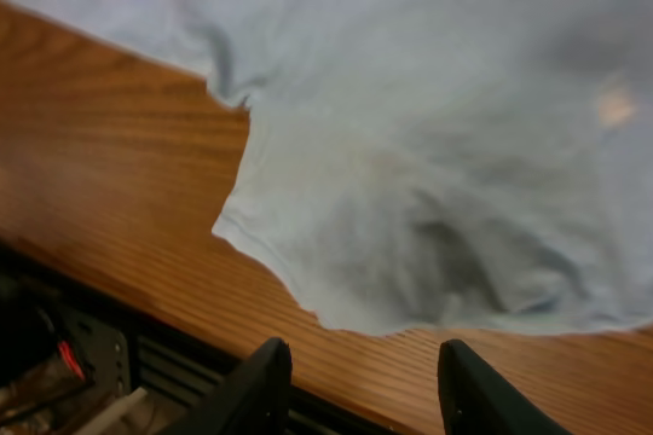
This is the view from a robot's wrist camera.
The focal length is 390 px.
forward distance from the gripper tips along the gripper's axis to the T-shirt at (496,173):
4.2 in.
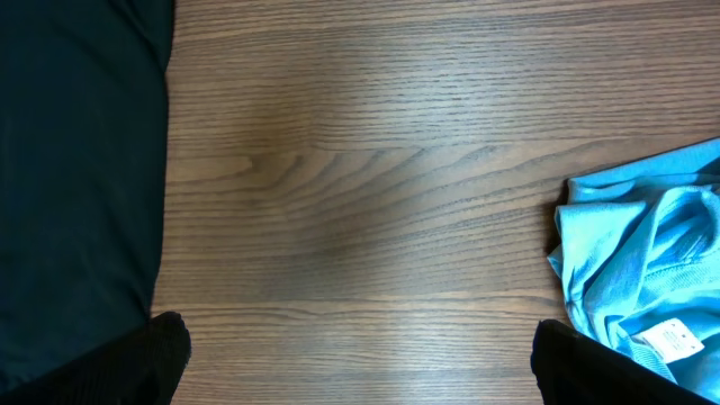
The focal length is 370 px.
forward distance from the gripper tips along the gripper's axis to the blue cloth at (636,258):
5.9 in.
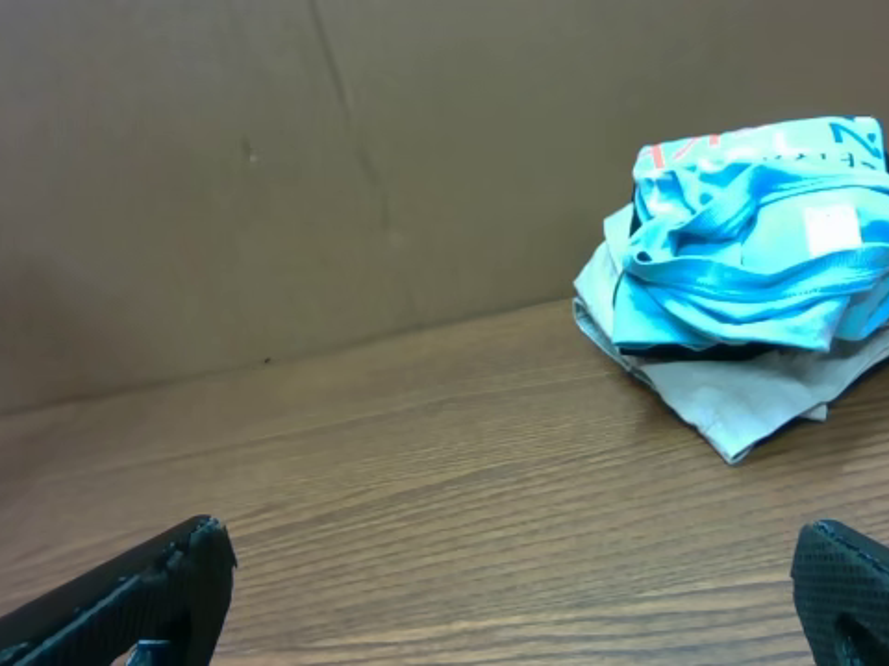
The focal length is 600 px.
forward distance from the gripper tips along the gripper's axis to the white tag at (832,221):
9.9 in.
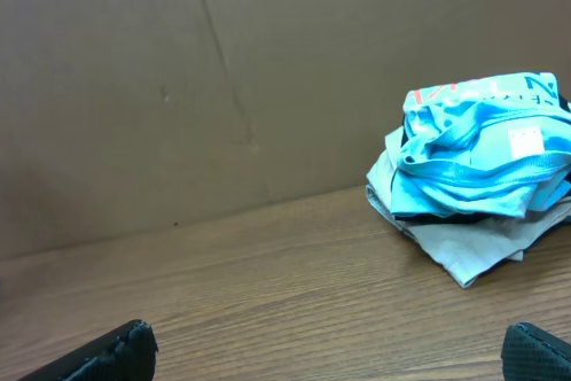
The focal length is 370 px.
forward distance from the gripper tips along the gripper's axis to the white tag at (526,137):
9.9 in.
